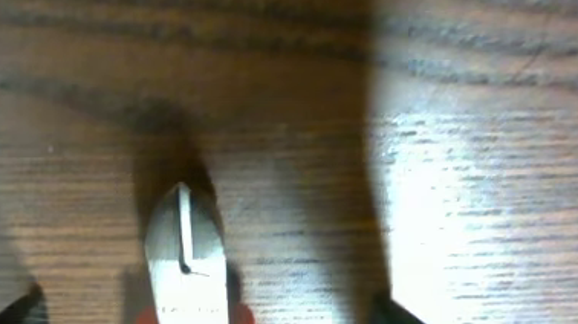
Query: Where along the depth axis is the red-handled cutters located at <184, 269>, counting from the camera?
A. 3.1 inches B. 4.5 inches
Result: A. 3.1 inches
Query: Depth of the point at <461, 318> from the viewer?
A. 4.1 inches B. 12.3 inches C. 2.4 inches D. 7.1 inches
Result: A. 4.1 inches
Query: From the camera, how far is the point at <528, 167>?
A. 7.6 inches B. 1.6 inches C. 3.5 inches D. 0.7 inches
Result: C. 3.5 inches
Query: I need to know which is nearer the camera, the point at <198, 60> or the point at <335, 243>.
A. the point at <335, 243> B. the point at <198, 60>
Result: B. the point at <198, 60>
